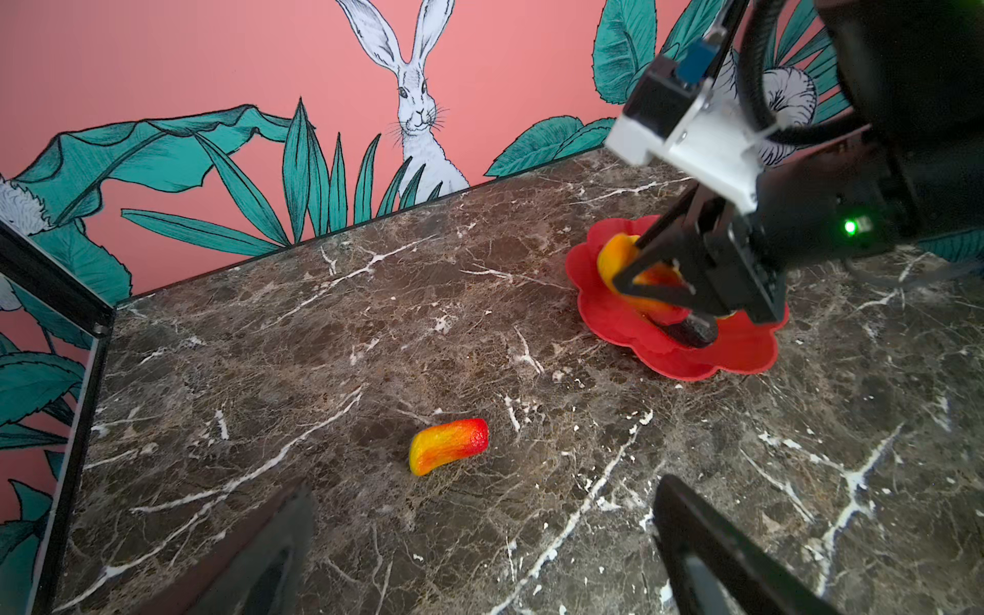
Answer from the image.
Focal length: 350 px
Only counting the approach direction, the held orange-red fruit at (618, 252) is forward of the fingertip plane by 9.0 in.
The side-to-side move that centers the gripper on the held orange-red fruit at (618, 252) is 4.8 in to the right.
